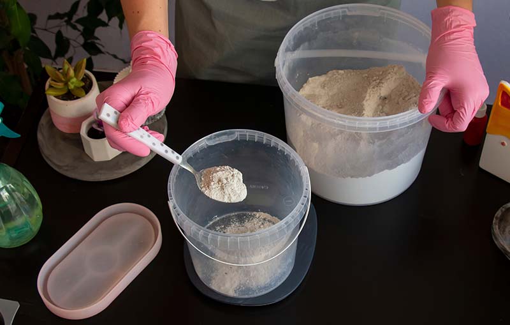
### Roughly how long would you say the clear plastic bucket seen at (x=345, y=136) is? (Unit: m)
0.275 metres

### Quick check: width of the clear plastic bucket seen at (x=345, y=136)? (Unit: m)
0.194 metres

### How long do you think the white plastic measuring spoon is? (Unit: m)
0.208 metres

